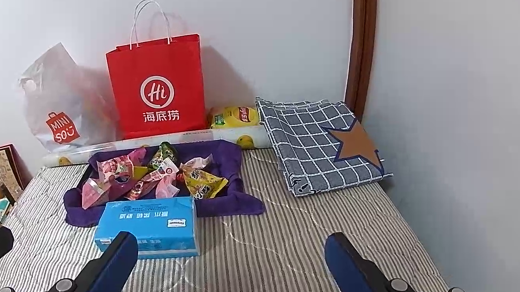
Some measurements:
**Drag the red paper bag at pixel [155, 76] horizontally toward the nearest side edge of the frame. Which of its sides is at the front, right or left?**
left

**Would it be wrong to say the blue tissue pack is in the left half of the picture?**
no

